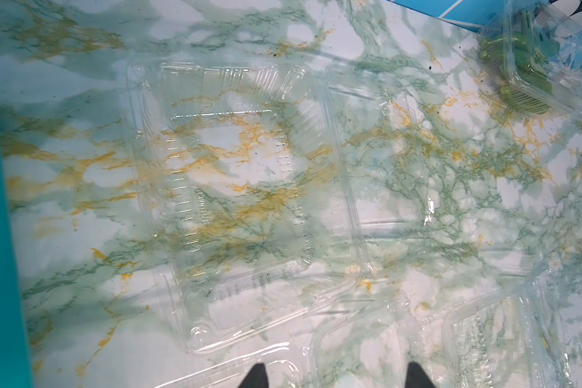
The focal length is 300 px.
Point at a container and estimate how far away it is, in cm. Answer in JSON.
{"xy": [246, 198], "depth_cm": 25.4}
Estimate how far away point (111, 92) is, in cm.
22.1
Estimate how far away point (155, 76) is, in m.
0.236
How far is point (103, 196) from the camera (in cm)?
21.0
